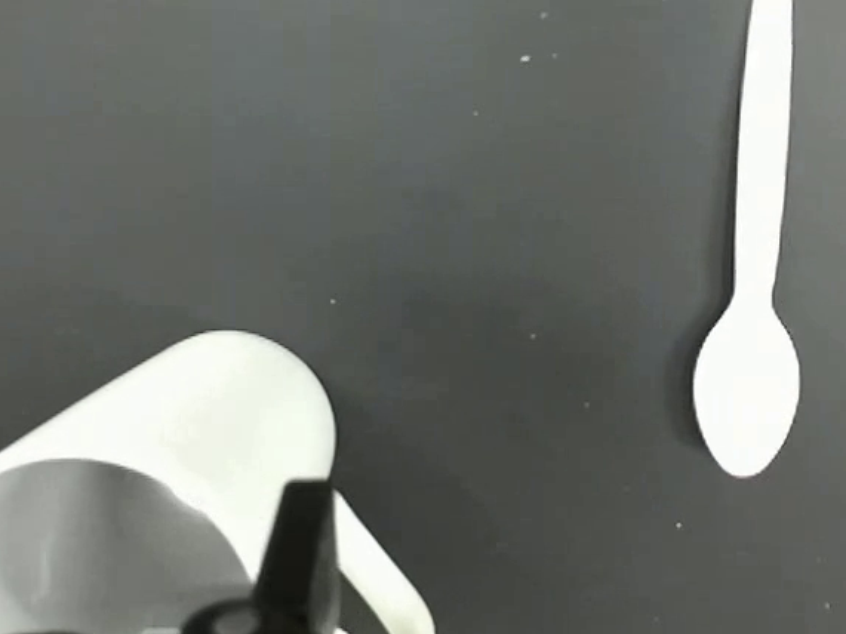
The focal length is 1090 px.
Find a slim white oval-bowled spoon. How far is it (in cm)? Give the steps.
Location: (759, 233)
Opposite edges: (745, 43), (745, 477)
Size in the image = 477 - 43 = 434 px
Actual size ~ 13.2 cm
Depth = focal length * actual size / size in the image = 1090 * 13.2 / 434 = 33.2 cm
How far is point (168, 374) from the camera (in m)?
0.304
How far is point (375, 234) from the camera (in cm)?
34.4
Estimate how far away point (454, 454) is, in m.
0.365
